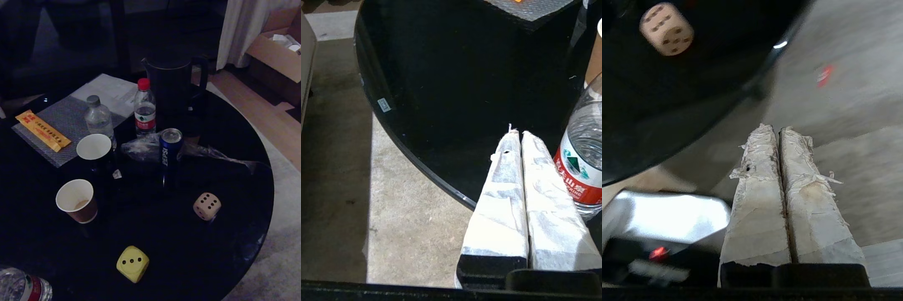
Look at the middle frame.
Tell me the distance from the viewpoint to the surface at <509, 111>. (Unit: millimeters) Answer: 365 millimeters
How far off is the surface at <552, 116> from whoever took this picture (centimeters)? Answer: 35 centimeters
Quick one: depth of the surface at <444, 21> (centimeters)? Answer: 48 centimeters
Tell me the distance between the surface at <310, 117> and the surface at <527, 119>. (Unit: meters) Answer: 0.84 meters
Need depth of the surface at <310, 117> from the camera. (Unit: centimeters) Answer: 98 centimeters
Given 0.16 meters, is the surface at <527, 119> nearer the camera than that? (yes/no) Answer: No
